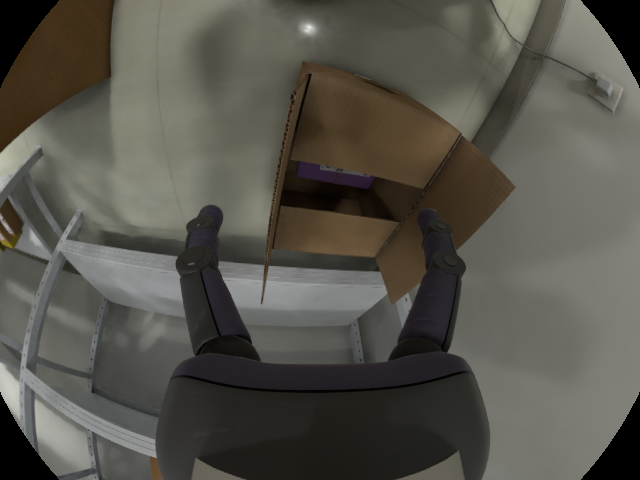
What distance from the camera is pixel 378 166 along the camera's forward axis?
13.21 inches

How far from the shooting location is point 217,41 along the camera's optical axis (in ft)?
0.907

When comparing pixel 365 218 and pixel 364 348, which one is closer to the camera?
pixel 365 218

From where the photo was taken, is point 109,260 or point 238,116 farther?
point 109,260

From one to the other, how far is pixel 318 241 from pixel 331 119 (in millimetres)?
276

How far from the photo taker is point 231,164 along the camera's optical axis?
0.541 m

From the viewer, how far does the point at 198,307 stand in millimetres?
62

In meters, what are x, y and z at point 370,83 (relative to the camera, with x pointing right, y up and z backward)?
(0.089, 0.275, -0.298)

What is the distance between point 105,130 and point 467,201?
91.6 cm

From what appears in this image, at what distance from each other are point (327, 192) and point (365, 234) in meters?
0.239

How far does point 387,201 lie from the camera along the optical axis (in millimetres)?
521

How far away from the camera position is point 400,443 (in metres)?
0.022

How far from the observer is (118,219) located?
61.0cm

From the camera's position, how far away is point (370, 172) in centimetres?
34.5

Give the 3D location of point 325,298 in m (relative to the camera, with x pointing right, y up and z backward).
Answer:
(0.020, -0.216, -0.769)

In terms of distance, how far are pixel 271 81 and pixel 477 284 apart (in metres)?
0.759

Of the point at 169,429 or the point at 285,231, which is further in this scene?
the point at 285,231

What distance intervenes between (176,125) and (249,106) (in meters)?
0.208

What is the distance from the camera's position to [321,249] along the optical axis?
0.506 meters

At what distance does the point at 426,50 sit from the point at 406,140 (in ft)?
1.026

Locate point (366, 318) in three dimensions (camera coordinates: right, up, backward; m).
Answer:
(0.260, -0.439, -1.120)

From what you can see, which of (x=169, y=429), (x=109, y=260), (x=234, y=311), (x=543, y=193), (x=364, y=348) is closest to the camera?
(x=169, y=429)

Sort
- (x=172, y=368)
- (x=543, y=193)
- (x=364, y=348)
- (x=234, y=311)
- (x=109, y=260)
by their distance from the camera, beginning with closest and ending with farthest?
(x=234, y=311), (x=543, y=193), (x=109, y=260), (x=172, y=368), (x=364, y=348)
